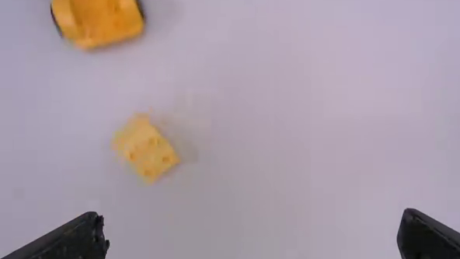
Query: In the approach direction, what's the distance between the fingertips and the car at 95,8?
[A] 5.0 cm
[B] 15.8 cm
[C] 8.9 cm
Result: B
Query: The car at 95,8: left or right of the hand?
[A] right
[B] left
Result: B
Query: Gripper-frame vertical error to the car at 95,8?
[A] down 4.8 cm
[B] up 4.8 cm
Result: B
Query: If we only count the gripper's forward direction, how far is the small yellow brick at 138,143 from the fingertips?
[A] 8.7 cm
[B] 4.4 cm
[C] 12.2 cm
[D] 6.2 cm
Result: C
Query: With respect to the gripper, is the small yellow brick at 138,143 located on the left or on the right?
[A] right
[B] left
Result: B
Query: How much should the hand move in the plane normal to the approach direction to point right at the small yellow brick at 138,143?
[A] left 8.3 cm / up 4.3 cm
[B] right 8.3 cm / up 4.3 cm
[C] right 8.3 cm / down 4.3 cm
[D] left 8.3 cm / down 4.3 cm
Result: D
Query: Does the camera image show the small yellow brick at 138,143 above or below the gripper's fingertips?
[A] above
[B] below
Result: A
